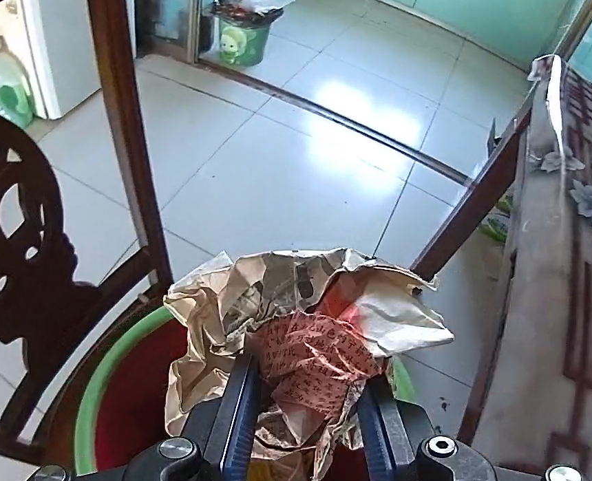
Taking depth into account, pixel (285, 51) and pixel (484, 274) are 1.27 m apart.
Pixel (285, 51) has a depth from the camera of 1.77 m.
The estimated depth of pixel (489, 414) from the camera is 0.25 m.
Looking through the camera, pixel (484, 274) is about 1.22 m away.
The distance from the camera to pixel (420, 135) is 1.58 m.
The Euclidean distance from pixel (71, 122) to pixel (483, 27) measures 2.32 m.
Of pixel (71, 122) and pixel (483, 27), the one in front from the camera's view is pixel (71, 122).
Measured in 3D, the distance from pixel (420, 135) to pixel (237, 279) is 1.60 m.
